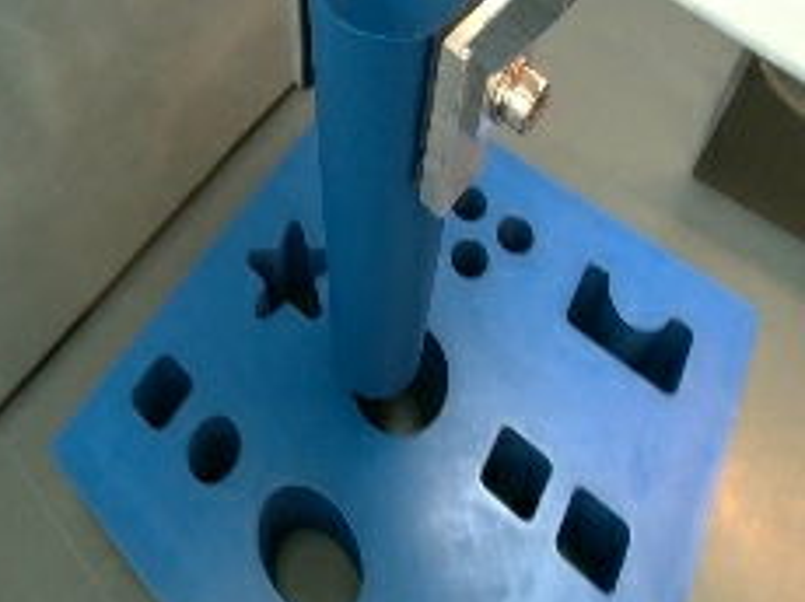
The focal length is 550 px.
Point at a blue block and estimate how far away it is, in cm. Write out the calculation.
Pixel: (558, 498)
Endpoints: (100, 388), (725, 436)
Apparent size = √((725 − 100)² + (436 − 388)²) = 627 px
Actual size ≈ 26.7 cm
Distance = focal length × actual size / apparent size = 550 × 26.7 / 627 = 23.4 cm
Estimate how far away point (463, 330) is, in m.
0.251
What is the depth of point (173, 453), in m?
0.229
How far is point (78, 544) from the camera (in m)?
0.261
